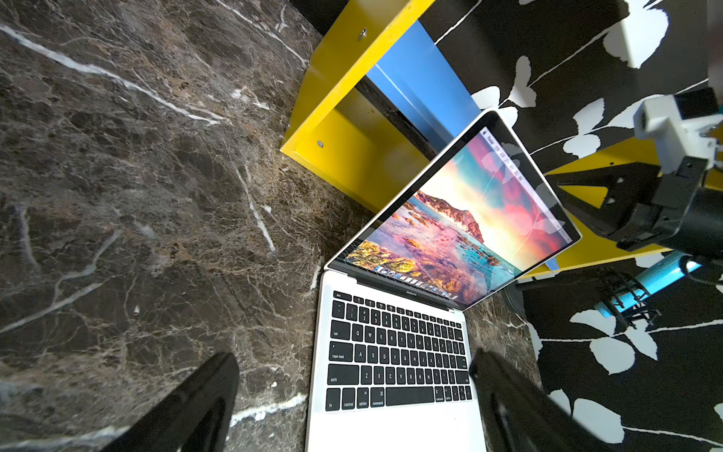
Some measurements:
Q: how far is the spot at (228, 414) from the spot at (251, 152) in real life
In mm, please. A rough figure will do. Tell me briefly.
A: That's roughly 227 mm.
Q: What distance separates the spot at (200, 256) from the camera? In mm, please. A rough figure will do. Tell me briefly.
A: 203 mm from the camera.
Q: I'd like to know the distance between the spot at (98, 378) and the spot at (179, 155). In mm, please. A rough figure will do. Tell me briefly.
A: ~154 mm
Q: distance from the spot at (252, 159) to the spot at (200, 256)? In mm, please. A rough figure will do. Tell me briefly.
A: roughly 107 mm
